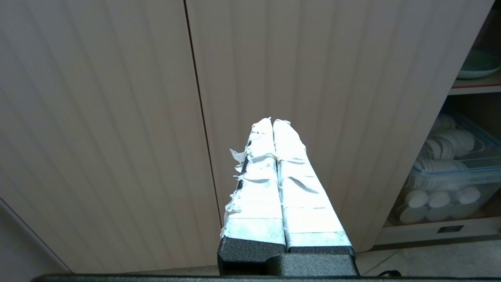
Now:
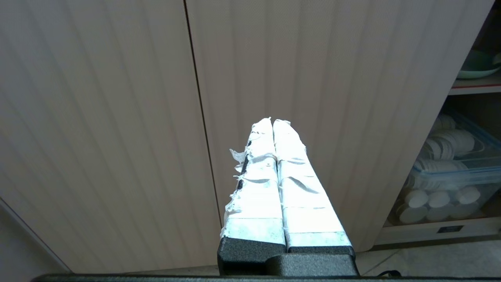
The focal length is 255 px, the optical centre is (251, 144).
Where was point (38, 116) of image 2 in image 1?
[37, 116]
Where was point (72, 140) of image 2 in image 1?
[72, 140]
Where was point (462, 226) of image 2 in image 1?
[462, 226]
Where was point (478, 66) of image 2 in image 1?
[478, 66]
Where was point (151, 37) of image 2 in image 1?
[151, 38]
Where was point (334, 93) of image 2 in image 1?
[334, 93]
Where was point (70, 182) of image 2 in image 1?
[70, 182]
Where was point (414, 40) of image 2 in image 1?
[414, 41]
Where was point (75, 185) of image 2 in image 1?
[75, 186]
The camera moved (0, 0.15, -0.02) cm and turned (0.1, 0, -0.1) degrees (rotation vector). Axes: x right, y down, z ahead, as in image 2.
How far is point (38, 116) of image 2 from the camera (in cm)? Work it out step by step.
Match in image 1: (37, 116)
Lens distortion: small
With the camera's turn undone = (37, 116) rotated by (-0.1, 0, 0.1) degrees = (37, 116)
Shift in x = 37 - 38 = -1 px, too small to triangulate
Depth by eye ≈ 38.2 cm
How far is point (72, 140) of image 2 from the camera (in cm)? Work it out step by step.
Match in image 1: (72, 140)
Lens distortion: small
With the camera's turn undone = (72, 140) rotated by (-0.1, 0, 0.1) degrees = (72, 140)
Shift in x = 72 - 72 = 0 px, too small to triangulate
Depth by eye ≈ 41.4 cm
